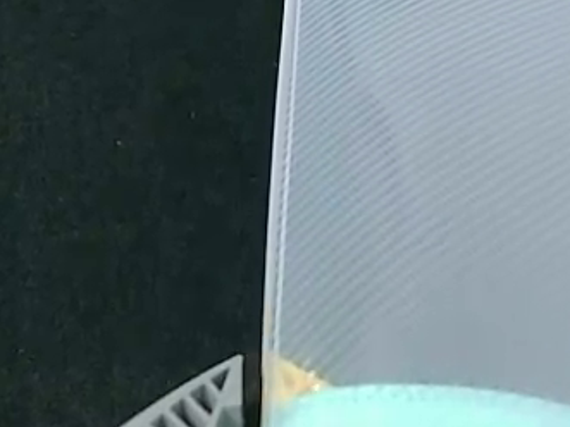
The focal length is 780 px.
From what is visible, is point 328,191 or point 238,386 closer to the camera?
point 238,386

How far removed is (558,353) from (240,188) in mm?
93

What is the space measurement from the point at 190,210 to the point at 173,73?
0.036 meters

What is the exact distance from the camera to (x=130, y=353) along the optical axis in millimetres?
210

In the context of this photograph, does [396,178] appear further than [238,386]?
Yes

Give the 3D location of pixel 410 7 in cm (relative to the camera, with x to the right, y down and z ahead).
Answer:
(3.7, -6.0, 23.1)

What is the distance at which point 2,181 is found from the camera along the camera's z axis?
0.208m

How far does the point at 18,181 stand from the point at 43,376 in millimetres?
52

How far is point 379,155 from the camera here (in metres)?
0.215

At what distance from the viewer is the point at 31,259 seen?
20.9 centimetres

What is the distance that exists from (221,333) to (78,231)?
0.047 m

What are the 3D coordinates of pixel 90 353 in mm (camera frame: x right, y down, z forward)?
(-52, 38, 209)

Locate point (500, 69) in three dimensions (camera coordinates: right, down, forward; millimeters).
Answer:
(62, -41, 228)

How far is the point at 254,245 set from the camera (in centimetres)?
21.3

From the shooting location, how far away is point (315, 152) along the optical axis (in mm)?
211

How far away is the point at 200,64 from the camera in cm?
20.8

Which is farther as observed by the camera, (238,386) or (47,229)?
(47,229)

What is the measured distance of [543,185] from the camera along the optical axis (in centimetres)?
21.8

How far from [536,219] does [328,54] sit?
0.241 feet

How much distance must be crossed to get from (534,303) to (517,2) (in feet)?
0.297

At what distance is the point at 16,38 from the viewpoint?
208 mm
